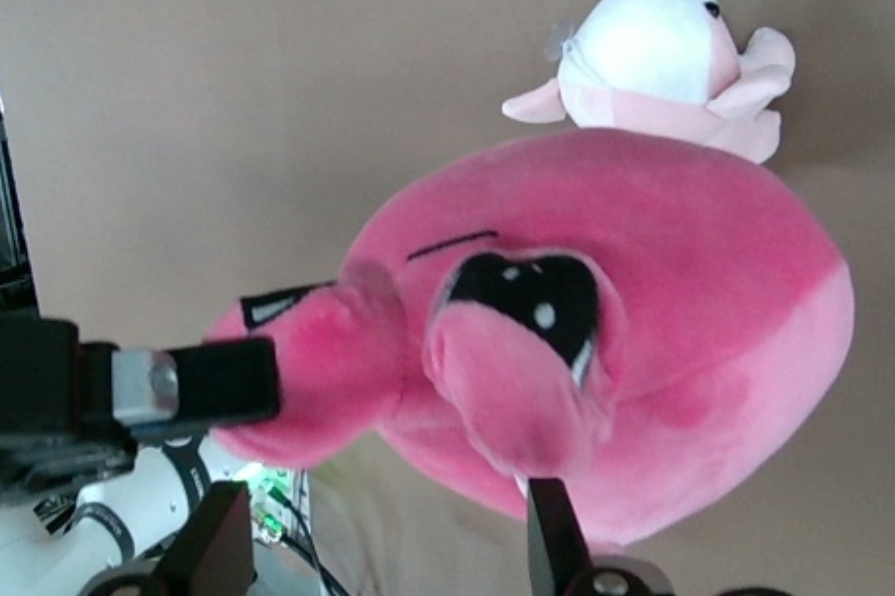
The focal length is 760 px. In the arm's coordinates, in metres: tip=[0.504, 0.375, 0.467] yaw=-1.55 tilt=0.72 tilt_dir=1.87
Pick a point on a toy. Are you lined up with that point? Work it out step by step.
Toy: pixel (667, 331)
Spot straight below the gripper: (485, 438)
Error right in the image ≈ 0.023 m
Error up in the image ≈ 0.017 m
Image right, in the arm's axes = (cos(yaw), sin(yaw)) = (cos(-1.55), sin(-1.55)) = (0.021, -1.000)
Image up, in the arm's axes = (-sin(yaw), cos(yaw)) = (1.000, 0.021)
Move = error right · image right + error up · image up = 0.023 · (0.021, -1.000) + 0.017 · (1.000, 0.021) = (0.017, -0.023) m
Goal = tip + move = (0.504, 0.375) + (0.017, -0.023) = (0.521, 0.352) m
Length of the move = √(0.017² + (-0.023)²) = 0.029 m
Lined up (within 0.02 m)? 0.029 ≥ 0.02, so no
